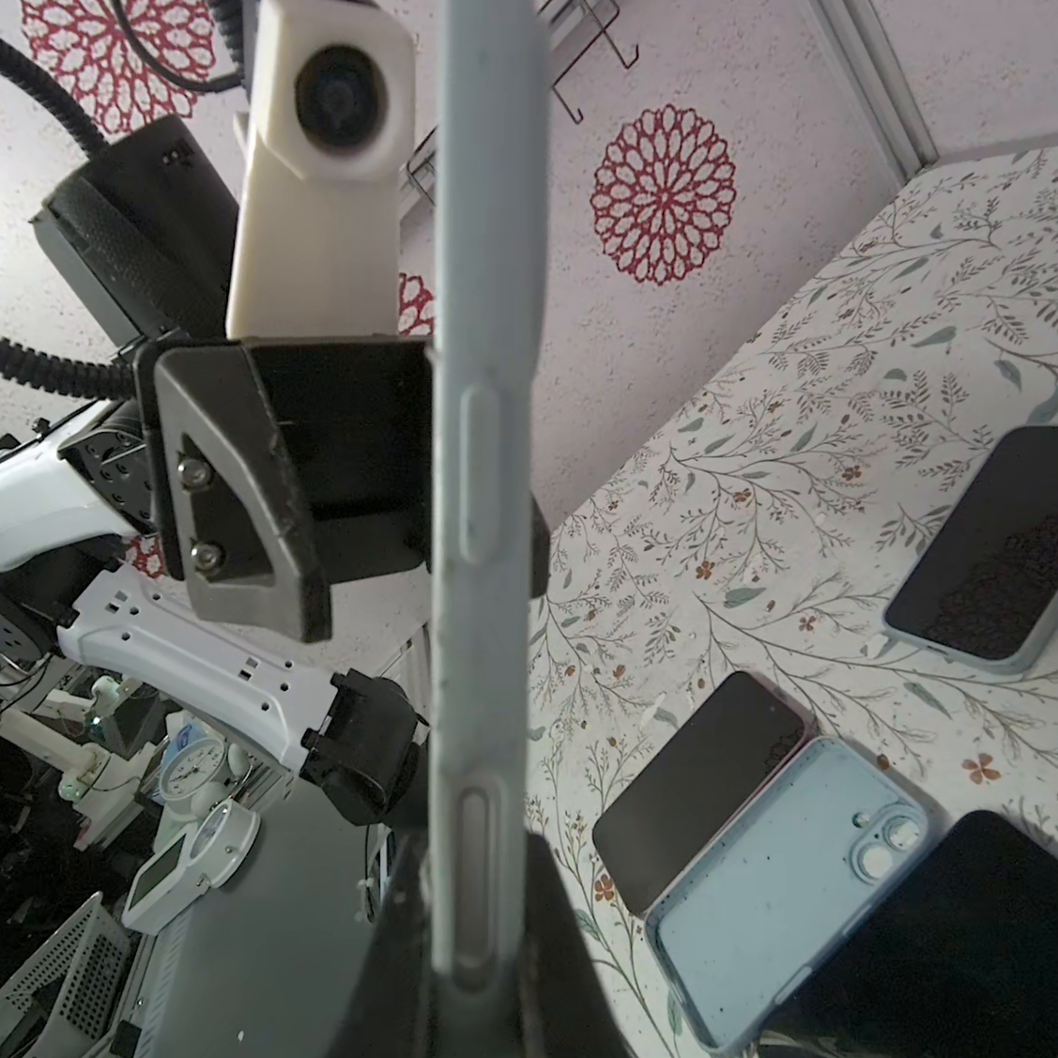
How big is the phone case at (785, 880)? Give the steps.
Real size ~ 15.0 cm
Opposite edges: (677, 998), (883, 776)
Size in pixels = sqrt((883 - 677)**2 + (998 - 776)**2) = 303 px
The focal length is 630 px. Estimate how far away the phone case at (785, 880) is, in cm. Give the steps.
Distance = focal length * real size / size in pixels = 630 * 15.0 / 303 = 31.2 cm
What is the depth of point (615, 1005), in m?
0.34
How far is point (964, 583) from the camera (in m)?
0.34
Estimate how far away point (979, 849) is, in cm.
26.8
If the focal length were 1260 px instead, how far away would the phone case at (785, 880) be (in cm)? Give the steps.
Distance = focal length * real size / size in pixels = 1260 * 15.0 / 303 = 62.4 cm
